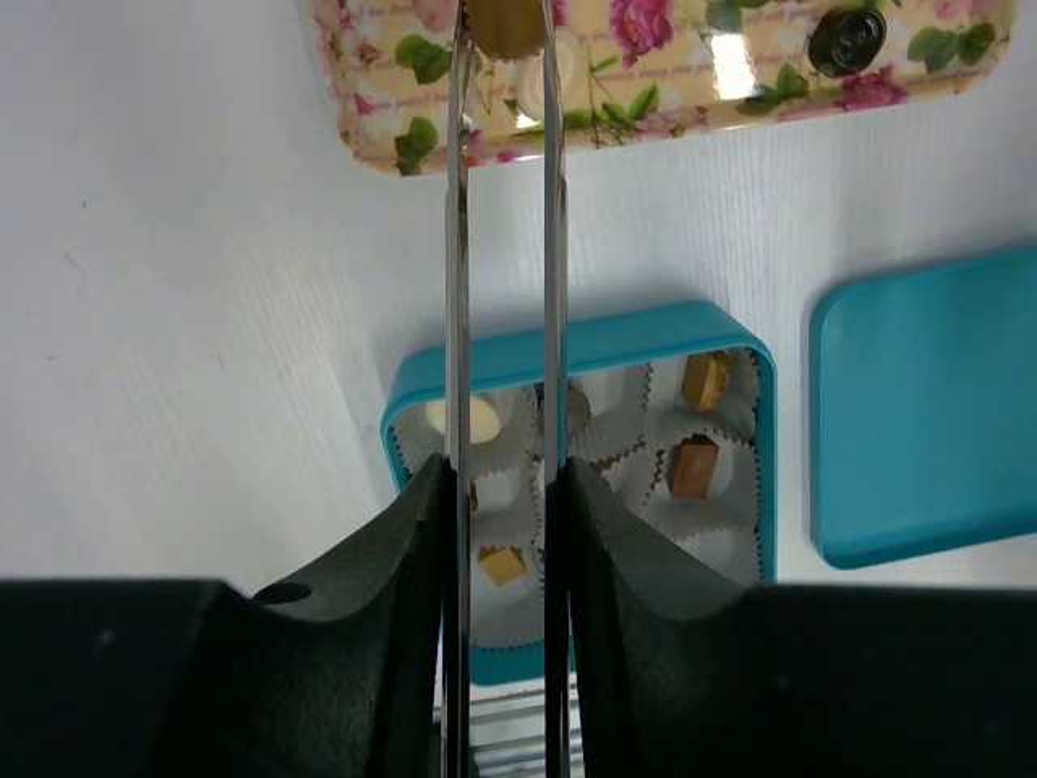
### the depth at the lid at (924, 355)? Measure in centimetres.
About 35.2 centimetres

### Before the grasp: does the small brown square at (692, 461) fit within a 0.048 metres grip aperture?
Yes

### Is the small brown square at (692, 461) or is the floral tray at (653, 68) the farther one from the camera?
The small brown square

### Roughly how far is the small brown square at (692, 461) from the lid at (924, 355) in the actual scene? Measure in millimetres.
About 144 millimetres

